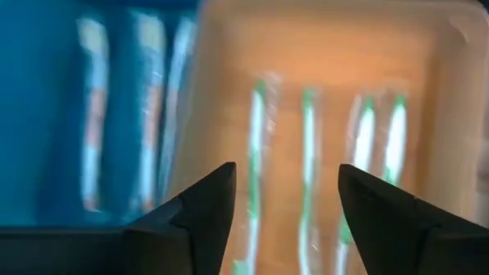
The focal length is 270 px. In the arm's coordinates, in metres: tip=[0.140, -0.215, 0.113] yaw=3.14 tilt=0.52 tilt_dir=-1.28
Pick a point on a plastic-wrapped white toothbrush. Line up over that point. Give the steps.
Plastic-wrapped white toothbrush: pixel (185, 34)
Spot straight below the gripper: (298, 168)
Error right in the picture ≈ -0.103 m
Error up in the picture ≈ 0.124 m
Picture right, in the arm's axes = (cos(yaw), sin(yaw)) = (cos(3.14), sin(3.14)) = (-1.000, 0.002)
Picture up, in the arm's axes = (-sin(yaw), cos(yaw)) = (-0.002, -1.000)
Move = error right * picture right + error up * picture up = -0.103 * (-1.000, 0.002) + 0.124 * (-0.002, -1.000) = (0.103, -0.124) m
New position = tip + move = (0.140, -0.215) + (0.103, -0.124) = (0.243, -0.339) m
Length of the move = sqrt(0.103^2 + (-0.124)^2) = 0.161 m
Lined up already (within 0.02 m)? 0.161 >= 0.02, so no
